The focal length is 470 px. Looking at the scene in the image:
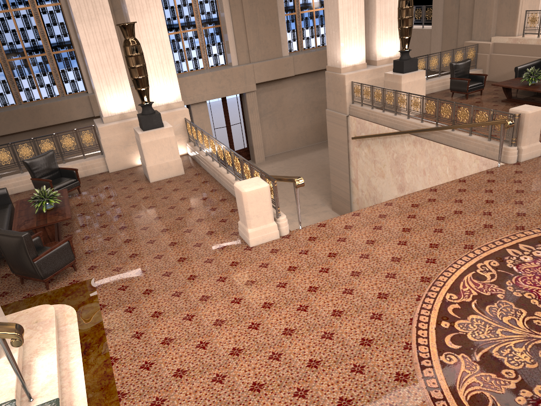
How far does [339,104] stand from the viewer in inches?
490

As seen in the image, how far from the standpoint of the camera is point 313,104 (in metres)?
20.0

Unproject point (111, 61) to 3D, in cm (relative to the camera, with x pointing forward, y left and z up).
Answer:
(999, 321, 284)

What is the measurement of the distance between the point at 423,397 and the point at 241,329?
1911 millimetres

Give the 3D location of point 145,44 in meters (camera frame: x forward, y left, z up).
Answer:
(10.14, 2.57, 3.22)

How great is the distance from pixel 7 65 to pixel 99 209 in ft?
32.6

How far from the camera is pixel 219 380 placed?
4149 mm

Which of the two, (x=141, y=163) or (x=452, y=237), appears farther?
(x=141, y=163)

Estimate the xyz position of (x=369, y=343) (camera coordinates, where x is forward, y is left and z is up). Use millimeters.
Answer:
(4370, -933, -1323)

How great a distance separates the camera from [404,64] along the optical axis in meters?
11.1

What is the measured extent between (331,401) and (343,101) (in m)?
9.56

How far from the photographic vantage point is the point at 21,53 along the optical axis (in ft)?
51.4

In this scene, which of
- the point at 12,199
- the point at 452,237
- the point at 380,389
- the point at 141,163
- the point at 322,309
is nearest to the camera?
the point at 380,389

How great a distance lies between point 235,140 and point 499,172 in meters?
12.5

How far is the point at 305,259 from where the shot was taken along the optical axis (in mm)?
5957

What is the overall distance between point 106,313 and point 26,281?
66.9 inches

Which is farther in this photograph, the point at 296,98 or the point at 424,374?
the point at 296,98

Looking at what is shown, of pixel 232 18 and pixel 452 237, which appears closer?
pixel 452 237

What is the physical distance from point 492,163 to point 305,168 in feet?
32.7

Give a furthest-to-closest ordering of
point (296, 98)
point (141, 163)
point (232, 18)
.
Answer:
1. point (296, 98)
2. point (232, 18)
3. point (141, 163)

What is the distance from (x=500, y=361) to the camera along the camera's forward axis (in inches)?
156

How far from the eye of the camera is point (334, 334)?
4.55 meters

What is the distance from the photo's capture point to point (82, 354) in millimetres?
4746
